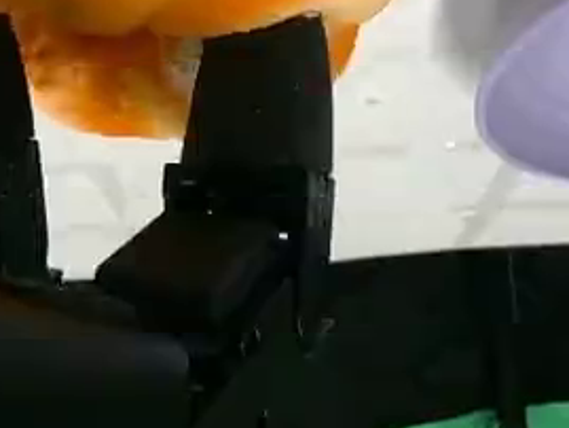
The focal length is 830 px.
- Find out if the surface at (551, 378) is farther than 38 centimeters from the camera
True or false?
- True.
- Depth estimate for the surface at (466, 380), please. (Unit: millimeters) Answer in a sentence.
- In this image, the depth of the surface at (466, 380) is roughly 754 millimeters.
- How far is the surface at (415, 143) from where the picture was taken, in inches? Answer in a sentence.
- The range from the camera to the surface at (415, 143) is 12.6 inches.
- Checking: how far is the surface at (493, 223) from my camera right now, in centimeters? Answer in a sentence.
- The surface at (493, 223) appears at a camera distance of 43.2 centimeters.
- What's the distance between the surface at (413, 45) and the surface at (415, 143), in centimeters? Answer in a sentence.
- The distance from the surface at (413, 45) to the surface at (415, 143) is 7.9 centimeters.
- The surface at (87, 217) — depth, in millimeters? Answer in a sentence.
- Relative to the camera, the surface at (87, 217) sits at a depth of 382 millimeters.
